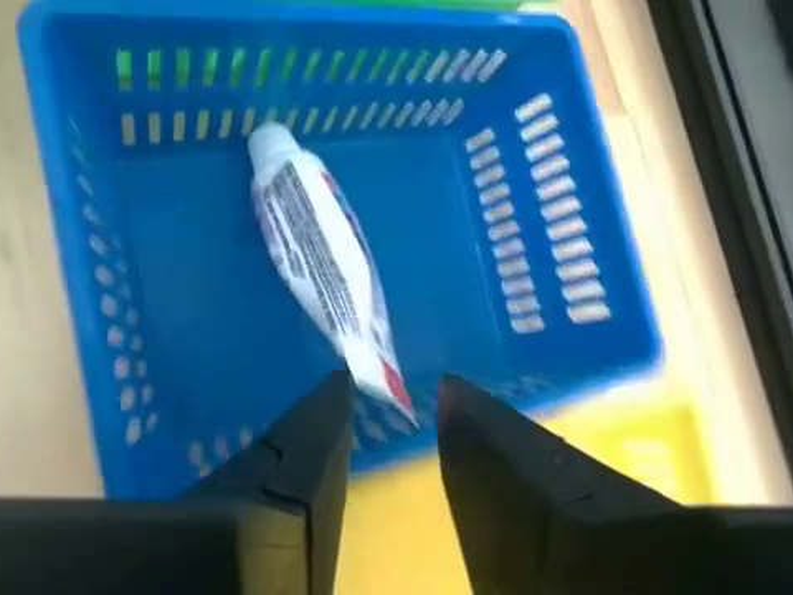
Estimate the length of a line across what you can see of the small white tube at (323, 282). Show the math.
True size ~ 2.4 cm
Edges: (295, 295), (372, 261)
Size in the image = sqrt((372 - 295)**2 + (295 - 261)**2) = 84 px
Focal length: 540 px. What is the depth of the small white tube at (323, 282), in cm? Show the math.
Distance from the camera = focal length * true size / size in the image = 540 * 2.4 / 84 = 15.4 cm
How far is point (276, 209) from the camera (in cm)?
15.2
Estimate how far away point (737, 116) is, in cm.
25.7
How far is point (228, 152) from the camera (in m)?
0.178
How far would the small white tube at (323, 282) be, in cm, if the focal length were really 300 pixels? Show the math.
Distance from the camera = focal length * true size / size in the image = 300 * 2.4 / 84 = 8.6 cm
